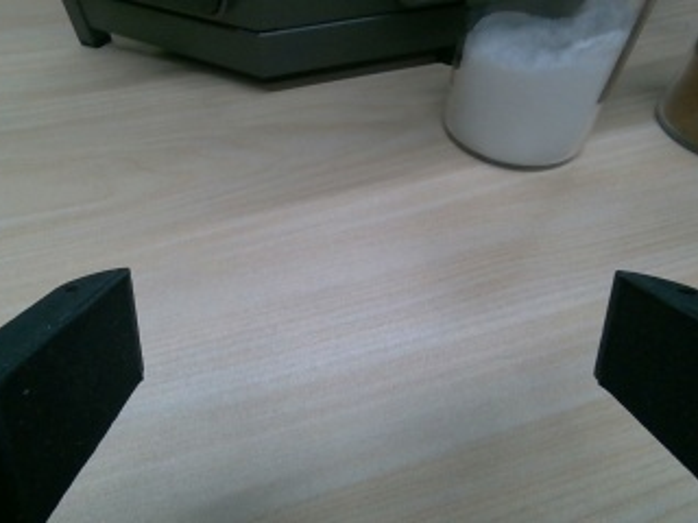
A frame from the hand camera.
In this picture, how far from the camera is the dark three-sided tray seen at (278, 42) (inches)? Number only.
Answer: 11.3
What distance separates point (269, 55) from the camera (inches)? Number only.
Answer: 11.5
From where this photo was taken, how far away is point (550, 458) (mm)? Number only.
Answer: 165
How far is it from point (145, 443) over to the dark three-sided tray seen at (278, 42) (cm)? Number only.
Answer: 23.7
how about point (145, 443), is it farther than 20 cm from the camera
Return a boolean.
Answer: False
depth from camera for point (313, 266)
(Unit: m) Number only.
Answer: 0.217
